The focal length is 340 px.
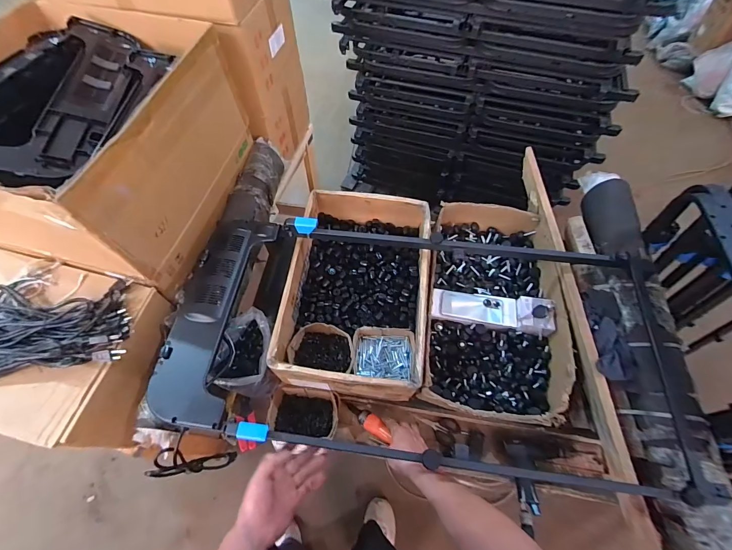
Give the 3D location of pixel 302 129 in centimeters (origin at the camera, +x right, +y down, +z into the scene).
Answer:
(-25.4, -57.7, 134.0)

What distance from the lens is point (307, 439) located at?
0.639 meters

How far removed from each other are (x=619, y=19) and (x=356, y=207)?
108.9cm

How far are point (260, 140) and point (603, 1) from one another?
120.2 cm

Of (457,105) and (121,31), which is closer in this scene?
(121,31)

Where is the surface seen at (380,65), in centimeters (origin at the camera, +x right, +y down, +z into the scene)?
(6.1, -88.0, 142.3)

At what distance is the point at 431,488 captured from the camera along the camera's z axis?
62.8cm

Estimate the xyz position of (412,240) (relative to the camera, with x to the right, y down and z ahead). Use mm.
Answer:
(118, -87, 864)

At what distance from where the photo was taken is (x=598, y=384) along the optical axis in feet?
2.380

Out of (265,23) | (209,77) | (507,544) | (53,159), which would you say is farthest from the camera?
(265,23)

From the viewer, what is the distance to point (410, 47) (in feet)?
4.350

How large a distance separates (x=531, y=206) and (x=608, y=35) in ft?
2.347

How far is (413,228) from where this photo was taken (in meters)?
1.054

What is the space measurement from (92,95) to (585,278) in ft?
4.146

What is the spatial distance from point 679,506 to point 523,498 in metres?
0.261

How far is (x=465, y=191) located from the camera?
68.16 inches

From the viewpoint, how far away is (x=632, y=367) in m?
0.721

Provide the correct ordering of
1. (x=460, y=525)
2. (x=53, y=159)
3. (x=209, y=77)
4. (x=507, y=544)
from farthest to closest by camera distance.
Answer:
(x=209, y=77), (x=53, y=159), (x=460, y=525), (x=507, y=544)

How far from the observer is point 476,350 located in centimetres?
90.5

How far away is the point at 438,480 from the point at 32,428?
0.773 meters

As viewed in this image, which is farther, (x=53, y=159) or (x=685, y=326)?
(x=685, y=326)

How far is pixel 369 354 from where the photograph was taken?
2.935 ft

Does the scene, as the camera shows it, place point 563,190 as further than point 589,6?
Yes
